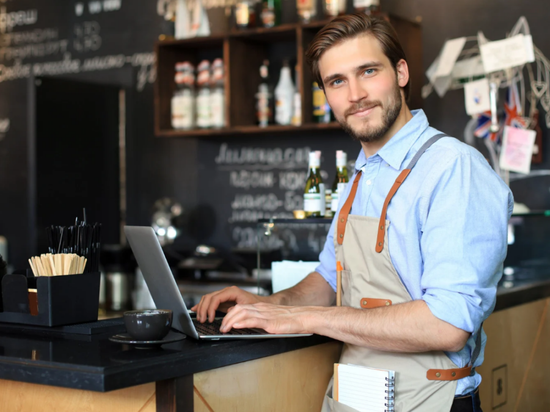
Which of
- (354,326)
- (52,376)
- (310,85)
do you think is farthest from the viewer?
(310,85)

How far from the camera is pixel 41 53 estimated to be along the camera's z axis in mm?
4615

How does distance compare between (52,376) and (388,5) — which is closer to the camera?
(52,376)

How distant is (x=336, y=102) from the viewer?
1718 mm

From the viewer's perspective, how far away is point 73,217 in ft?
13.1

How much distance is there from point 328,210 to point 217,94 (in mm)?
1351

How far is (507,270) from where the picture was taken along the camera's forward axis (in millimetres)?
2803

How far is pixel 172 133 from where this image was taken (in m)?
3.70

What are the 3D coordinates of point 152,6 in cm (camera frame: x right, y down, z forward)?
(-69, -113, 421)

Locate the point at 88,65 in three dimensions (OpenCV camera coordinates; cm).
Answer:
(-111, -84, 444)

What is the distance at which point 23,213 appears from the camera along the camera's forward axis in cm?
464

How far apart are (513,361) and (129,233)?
1.37m

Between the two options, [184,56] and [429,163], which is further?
[184,56]

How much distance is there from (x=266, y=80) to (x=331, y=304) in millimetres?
1944

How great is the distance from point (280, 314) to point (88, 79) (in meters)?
3.26

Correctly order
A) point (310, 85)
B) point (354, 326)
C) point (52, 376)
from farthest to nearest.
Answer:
1. point (310, 85)
2. point (354, 326)
3. point (52, 376)

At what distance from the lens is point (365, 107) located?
1.67 m

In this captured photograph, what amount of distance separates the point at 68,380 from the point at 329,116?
2.23 metres

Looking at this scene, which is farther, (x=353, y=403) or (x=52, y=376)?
(x=353, y=403)

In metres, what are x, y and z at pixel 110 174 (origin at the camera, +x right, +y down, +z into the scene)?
(-0.94, -0.18, 4.24)

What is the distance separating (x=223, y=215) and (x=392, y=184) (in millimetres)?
2396

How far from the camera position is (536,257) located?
282 cm

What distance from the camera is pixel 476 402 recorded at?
1.58m
